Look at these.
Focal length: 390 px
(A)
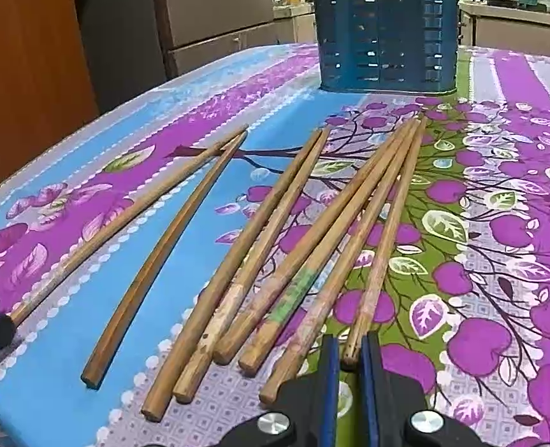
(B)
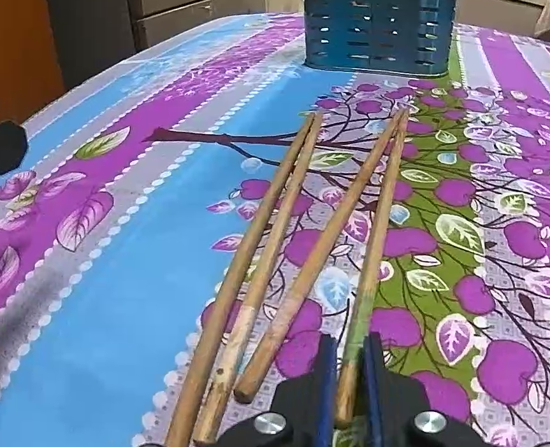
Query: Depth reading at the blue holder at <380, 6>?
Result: It's 31.4 centimetres away.
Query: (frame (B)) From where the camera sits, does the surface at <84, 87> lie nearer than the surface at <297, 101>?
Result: No
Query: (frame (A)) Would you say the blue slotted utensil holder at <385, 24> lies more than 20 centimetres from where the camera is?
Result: Yes
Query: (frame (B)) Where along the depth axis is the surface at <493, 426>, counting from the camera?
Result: It's roughly 9.7 centimetres from the lens.
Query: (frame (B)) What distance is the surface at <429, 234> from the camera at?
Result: Estimated at 17.0 centimetres.
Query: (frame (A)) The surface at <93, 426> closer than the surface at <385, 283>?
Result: Yes
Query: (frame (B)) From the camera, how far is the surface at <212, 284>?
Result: Around 16.3 centimetres.
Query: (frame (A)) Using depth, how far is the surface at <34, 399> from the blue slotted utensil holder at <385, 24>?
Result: Close to 39.6 centimetres.
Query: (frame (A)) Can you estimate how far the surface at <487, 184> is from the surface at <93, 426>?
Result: I'd say 23.4 centimetres.
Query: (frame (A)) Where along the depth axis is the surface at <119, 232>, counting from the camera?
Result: That's 23.1 centimetres.
